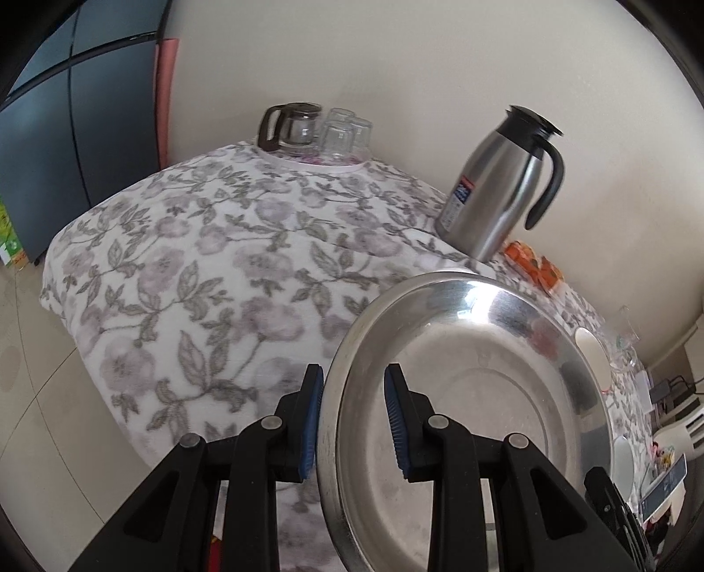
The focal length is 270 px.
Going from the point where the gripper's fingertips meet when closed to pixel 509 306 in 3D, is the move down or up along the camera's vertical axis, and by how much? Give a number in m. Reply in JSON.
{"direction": "up", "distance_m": 0.032}

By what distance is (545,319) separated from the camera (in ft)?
0.593

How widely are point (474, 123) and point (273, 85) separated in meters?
0.604

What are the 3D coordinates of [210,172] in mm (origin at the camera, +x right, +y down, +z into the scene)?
(-265, -246, 417)

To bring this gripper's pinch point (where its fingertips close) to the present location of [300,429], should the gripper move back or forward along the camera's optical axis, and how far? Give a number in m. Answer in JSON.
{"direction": "back", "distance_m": 0.053}

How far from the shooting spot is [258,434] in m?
0.070

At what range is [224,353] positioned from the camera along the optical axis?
0.230 m

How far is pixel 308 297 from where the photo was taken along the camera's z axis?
0.295 metres

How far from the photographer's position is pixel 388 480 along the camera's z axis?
0.122 m

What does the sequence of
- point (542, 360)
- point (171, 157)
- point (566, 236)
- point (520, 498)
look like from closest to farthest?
point (520, 498)
point (542, 360)
point (566, 236)
point (171, 157)

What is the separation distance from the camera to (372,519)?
10.5 centimetres

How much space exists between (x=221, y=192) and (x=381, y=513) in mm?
460

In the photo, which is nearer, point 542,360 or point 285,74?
point 542,360

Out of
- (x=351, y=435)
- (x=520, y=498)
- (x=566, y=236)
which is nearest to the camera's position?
(x=520, y=498)

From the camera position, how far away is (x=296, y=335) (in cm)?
26.4

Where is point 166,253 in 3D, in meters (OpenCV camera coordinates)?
(-0.235, -0.062, 0.281)

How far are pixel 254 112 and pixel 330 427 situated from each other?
0.975 meters

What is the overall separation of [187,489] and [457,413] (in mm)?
154

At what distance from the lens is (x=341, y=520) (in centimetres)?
7.4

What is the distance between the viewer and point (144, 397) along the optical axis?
7.06 inches

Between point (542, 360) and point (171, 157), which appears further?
point (171, 157)

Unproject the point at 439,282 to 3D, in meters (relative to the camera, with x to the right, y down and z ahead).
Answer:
(0.055, -0.013, 0.161)

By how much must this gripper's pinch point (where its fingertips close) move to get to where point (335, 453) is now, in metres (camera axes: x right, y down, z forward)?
(-0.005, 0.022, -0.041)

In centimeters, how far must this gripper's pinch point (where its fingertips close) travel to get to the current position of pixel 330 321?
15.5

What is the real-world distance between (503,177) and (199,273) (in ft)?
1.413

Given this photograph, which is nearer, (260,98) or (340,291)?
(340,291)

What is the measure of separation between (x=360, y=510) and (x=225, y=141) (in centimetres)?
115.5
